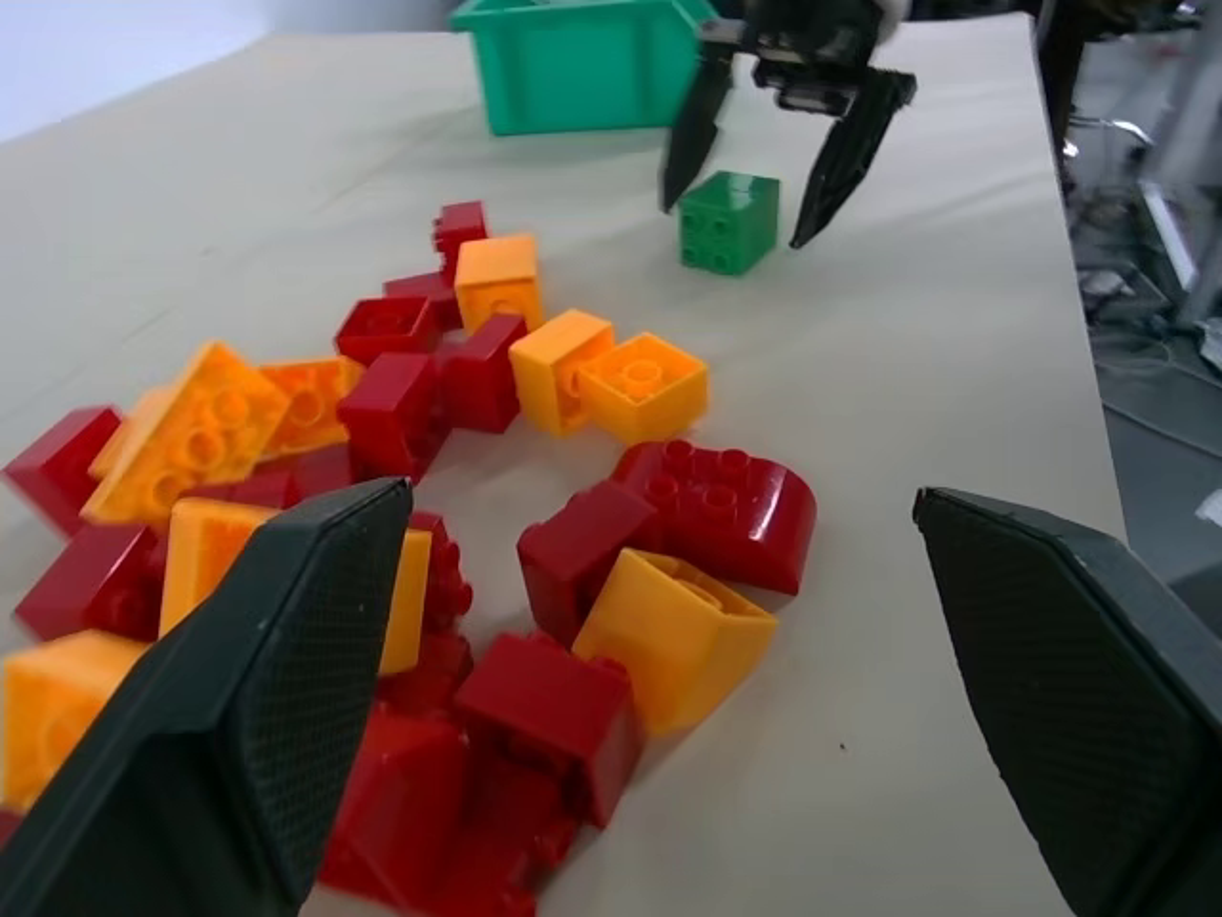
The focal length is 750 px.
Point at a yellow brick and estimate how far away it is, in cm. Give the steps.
Location: (642, 390)
Edge pixels: (594, 419), (698, 361)
Apparent size = sqrt((698 - 594)^2 + (419 - 361)^2) = 119 px
Physical size ≈ 3.7 cm
Distance from the camera = focal length * physical size / apparent size = 750 * 3.7 / 119 = 23.3 cm
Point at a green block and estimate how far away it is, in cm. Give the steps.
Location: (728, 214)
Edge pixels: (726, 274), (731, 173)
Apparent size = sqrt((731 - 726)^2 + (274 - 173)^2) = 101 px
Physical size ≈ 4.5 cm
Distance from the camera = focal length * physical size / apparent size = 750 * 4.5 / 101 = 33.4 cm
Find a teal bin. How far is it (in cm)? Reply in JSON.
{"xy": [566, 65], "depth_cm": 45.3}
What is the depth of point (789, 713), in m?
0.16
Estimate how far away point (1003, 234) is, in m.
0.33
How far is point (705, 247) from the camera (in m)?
0.32
